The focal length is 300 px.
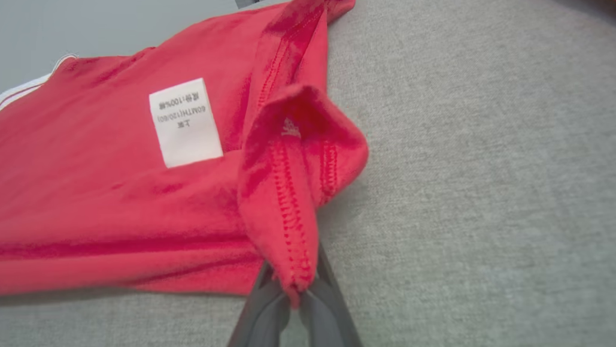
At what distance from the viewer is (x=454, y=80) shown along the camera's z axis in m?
0.15

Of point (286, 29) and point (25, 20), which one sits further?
point (25, 20)

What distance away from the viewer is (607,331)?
7.8 cm

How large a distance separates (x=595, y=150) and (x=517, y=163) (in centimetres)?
2.7

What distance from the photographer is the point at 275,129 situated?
0.356 feet

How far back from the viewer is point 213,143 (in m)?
0.13

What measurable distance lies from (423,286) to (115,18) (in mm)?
830

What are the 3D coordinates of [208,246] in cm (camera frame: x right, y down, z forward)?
(-4.3, 3.0, 11.9)

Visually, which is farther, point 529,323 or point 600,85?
point 600,85

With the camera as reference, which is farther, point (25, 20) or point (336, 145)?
point (25, 20)

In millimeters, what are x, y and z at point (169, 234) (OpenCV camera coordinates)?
(-60, 26, 120)

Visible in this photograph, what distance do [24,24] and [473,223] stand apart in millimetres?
973

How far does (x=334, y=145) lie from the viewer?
0.368 ft

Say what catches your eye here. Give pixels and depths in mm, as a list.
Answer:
- red hem (290, 225): 88 mm

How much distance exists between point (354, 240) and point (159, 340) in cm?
8.6

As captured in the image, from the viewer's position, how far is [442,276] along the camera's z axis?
97mm

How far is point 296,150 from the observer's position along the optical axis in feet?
0.35

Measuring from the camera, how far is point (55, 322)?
0.12 metres
